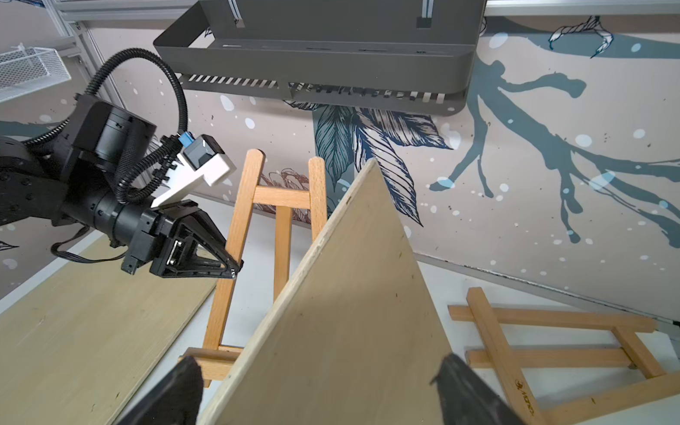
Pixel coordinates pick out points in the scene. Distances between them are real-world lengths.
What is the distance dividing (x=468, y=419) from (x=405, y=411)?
0.201 m

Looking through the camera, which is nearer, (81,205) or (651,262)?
(81,205)

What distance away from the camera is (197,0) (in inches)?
16.97

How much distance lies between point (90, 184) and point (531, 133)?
561mm

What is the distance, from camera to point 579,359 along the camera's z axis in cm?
43.9

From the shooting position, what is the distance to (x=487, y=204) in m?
0.519

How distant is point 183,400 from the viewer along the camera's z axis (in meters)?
0.082

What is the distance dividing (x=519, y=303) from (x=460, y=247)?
127 millimetres

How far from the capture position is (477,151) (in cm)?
47.4

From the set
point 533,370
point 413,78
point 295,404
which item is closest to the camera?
point 295,404

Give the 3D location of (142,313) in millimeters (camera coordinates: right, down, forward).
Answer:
(-352, 166, 497)

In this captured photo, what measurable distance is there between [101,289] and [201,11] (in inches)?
19.82

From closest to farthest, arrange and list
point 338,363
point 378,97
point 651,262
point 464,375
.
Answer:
1. point 464,375
2. point 338,363
3. point 378,97
4. point 651,262

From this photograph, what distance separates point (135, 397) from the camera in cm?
41.4

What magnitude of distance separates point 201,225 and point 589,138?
1.673 feet

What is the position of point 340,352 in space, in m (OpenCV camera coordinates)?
(0.000, 0.082, 0.188)

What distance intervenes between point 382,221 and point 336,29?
27.9cm

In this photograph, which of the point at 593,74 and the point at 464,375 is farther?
the point at 593,74

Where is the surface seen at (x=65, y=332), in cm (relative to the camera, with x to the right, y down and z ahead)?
(-47.1, 19.1, 47.1)

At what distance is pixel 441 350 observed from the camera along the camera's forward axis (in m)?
0.339

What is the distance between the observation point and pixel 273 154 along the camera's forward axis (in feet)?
2.079

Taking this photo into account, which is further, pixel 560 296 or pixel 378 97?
pixel 560 296

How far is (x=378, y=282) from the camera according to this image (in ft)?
0.776
